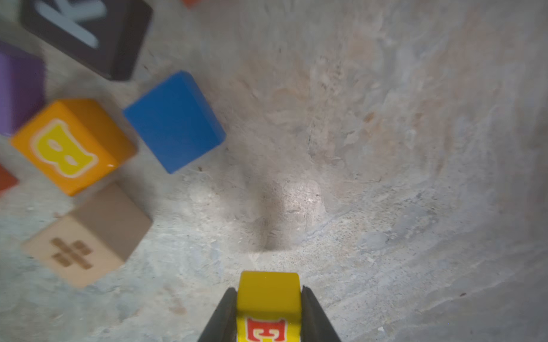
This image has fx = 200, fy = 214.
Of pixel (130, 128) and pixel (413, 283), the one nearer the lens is pixel (130, 128).
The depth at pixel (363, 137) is 107 millimeters.
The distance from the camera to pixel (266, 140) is 103 millimeters.
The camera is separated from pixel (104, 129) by 84 millimeters.
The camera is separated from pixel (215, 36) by 85 millimeters.
